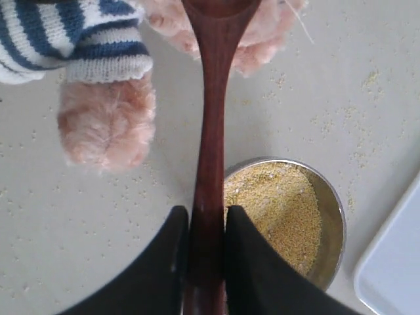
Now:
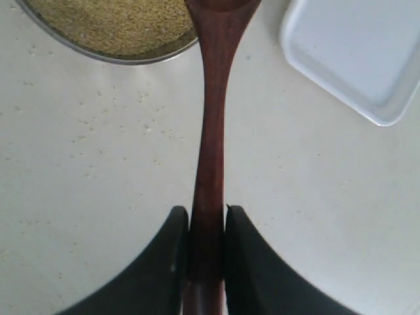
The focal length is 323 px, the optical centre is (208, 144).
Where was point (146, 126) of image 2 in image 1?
out of view
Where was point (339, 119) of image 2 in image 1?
out of view
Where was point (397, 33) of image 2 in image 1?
out of view
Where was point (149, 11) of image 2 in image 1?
hidden
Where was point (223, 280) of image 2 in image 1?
on the gripper
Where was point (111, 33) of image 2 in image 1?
hidden
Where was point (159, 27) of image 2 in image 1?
hidden
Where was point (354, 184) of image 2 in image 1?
out of view
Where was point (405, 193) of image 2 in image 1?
out of view
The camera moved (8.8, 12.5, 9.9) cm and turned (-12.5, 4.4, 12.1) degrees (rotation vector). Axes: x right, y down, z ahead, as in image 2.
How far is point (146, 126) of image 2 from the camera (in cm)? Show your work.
Match in image 1: out of view, so can't triangulate
Depth ≈ 27.3 cm
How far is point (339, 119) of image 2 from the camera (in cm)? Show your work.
Match in image 1: out of view, so can't triangulate
Depth ≈ 35.5 cm
